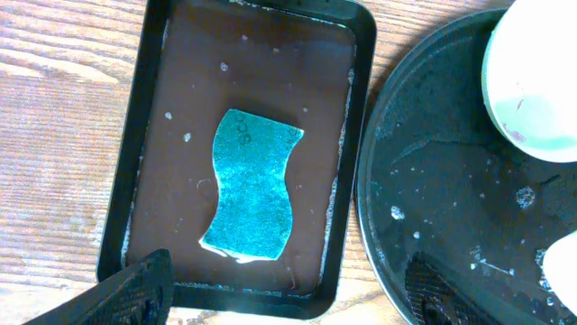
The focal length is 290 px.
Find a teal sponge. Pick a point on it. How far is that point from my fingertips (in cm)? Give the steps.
Where the fingertips would meet: at (287, 267), depth ≈ 9.5 cm
Teal sponge: at (252, 184), depth ≈ 26.2 cm
Forward = object depth − fingertip depth = 26.2 − 9.5 = 16.7 cm
Right of the fingertips ≈ -3.3 cm
Down from the fingertips ≈ -1.5 cm
Distance = √(forward² + right² + down²) = √(16.7² + (-3.3)² + (-1.5)²) = 17.1 cm
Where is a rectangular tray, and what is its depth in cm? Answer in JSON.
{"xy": [135, 135], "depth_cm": 23.6}
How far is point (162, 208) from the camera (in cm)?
25.2
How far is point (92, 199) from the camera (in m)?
0.25
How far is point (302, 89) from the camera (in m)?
0.27
